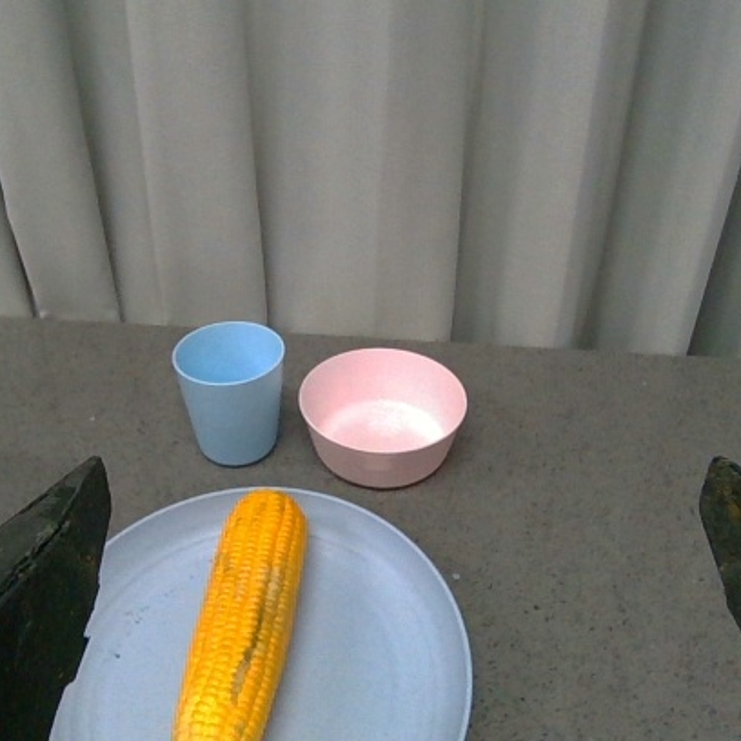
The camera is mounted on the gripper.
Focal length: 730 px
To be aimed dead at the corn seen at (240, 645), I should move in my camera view down.
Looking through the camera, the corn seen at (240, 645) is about 34.1 cm away.
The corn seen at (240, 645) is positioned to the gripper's left.
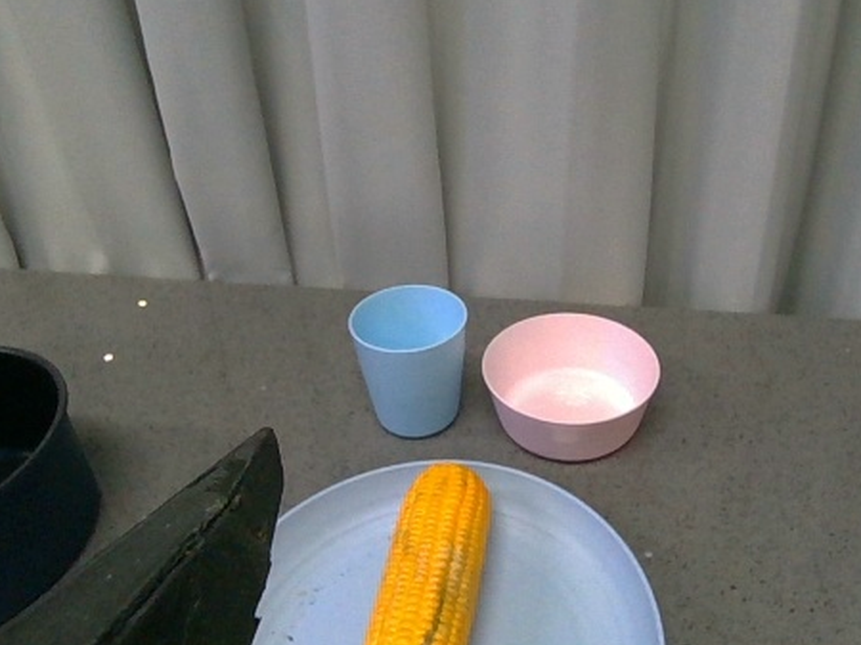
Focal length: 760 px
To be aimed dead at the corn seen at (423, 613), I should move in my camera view down.
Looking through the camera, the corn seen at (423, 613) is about 34.4 cm away.
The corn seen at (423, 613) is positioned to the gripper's left.
